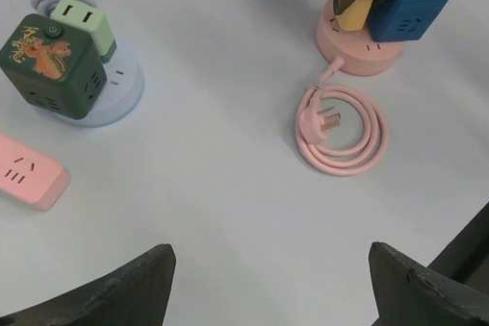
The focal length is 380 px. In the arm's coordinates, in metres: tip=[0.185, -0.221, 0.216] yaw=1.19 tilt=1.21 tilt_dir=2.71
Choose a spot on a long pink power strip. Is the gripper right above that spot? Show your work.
Long pink power strip: pixel (17, 170)
Spot straight below the gripper: (246, 298)
Error right in the image ≈ -0.202 m
Error up in the image ≈ 0.106 m
Image right, in the arm's axes = (cos(yaw), sin(yaw)) = (cos(1.19), sin(1.19)) = (0.372, 0.928)
Image up, in the arm's axes = (-sin(yaw), cos(yaw)) = (-0.928, 0.372)
Move = error right × image right + error up × image up = -0.202 × (0.372, 0.928) + 0.106 × (-0.928, 0.372) = (-0.174, -0.148) m
New position = tip + move = (0.185, -0.221) + (-0.174, -0.148) = (0.011, -0.369) m
Distance to move = √((-0.174)² + (-0.148)²) = 0.228 m
Lined up (within 0.02 m)? 0.228 ≥ 0.02, so no
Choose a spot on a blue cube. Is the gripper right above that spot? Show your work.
Blue cube: pixel (402, 17)
Spot straight below the gripper: (246, 298)
Error right in the image ≈ 0.154 m
Error up in the image ≈ 0.275 m
Image right, in the arm's axes = (cos(yaw), sin(yaw)) = (cos(1.19), sin(1.19)) = (0.372, 0.928)
Image up, in the arm's axes = (-sin(yaw), cos(yaw)) = (-0.928, 0.372)
Move = error right × image right + error up × image up = 0.154 × (0.372, 0.928) + 0.275 × (-0.928, 0.372) = (-0.198, 0.245) m
New position = tip + move = (0.185, -0.221) + (-0.198, 0.245) = (-0.013, 0.024) m
Distance to move = √((-0.198)² + 0.245²) = 0.315 m
Lined up (within 0.02 m)? 0.315 ≥ 0.02, so no
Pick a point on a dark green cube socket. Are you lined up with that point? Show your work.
Dark green cube socket: pixel (50, 60)
Spot straight below the gripper: (246, 298)
Error right in the image ≈ -0.160 m
Error up in the image ≈ 0.173 m
Image right, in the arm's axes = (cos(yaw), sin(yaw)) = (cos(1.19), sin(1.19)) = (0.372, 0.928)
Image up, in the arm's axes = (-sin(yaw), cos(yaw)) = (-0.928, 0.372)
Move = error right × image right + error up × image up = -0.160 × (0.372, 0.928) + 0.173 × (-0.928, 0.372) = (-0.220, -0.084) m
New position = tip + move = (0.185, -0.221) + (-0.220, -0.084) = (-0.035, -0.305) m
Distance to move = √((-0.220)² + (-0.084)²) = 0.235 m
Lined up (within 0.02 m)? 0.235 ≥ 0.02, so no
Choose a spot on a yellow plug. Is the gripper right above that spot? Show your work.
Yellow plug: pixel (351, 21)
Spot straight below the gripper: (246, 298)
Error right in the image ≈ 0.103 m
Error up in the image ≈ 0.274 m
Image right, in the arm's axes = (cos(yaw), sin(yaw)) = (cos(1.19), sin(1.19)) = (0.372, 0.928)
Image up, in the arm's axes = (-sin(yaw), cos(yaw)) = (-0.928, 0.372)
Move = error right × image right + error up × image up = 0.103 × (0.372, 0.928) + 0.274 × (-0.928, 0.372) = (-0.216, 0.198) m
New position = tip + move = (0.185, -0.221) + (-0.216, 0.198) = (-0.031, -0.023) m
Distance to move = √((-0.216)² + 0.198²) = 0.293 m
Lined up (within 0.02 m)? 0.293 ≥ 0.02, so no
